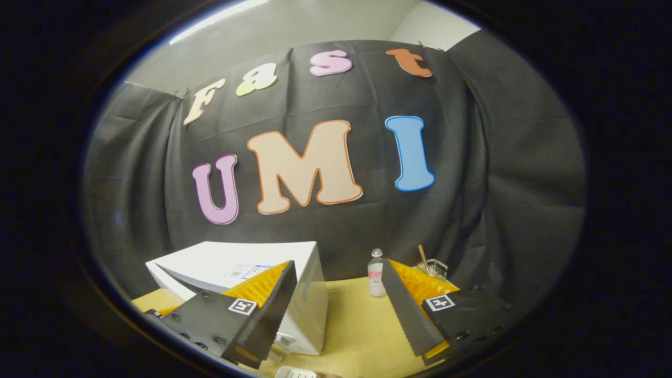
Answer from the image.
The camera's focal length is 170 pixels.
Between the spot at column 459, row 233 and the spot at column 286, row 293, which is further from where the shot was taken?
The spot at column 459, row 233
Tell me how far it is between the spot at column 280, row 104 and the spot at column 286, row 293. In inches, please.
~26.4 in
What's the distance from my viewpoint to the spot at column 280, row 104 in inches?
~21.2 in
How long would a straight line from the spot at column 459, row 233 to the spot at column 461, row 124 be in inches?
~20.4 in
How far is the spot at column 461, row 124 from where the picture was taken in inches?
~19.5 in
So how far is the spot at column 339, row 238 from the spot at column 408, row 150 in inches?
~16.1 in
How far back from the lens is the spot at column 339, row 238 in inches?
~21.4 in
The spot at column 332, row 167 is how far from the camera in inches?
~20.8 in
